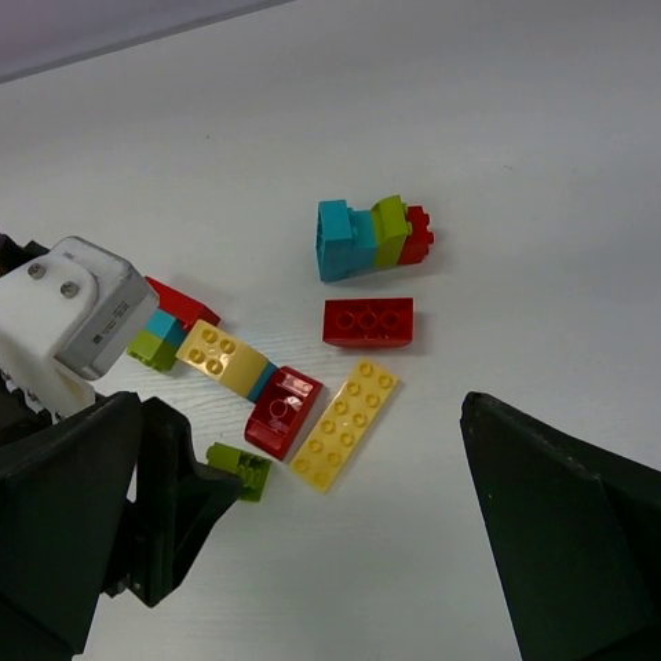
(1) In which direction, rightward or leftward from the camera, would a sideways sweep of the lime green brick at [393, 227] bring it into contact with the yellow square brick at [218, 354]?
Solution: leftward
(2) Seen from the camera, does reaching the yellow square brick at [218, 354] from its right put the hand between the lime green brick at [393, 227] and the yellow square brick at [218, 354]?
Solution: yes
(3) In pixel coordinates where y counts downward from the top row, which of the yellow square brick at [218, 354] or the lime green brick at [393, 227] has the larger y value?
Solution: the yellow square brick
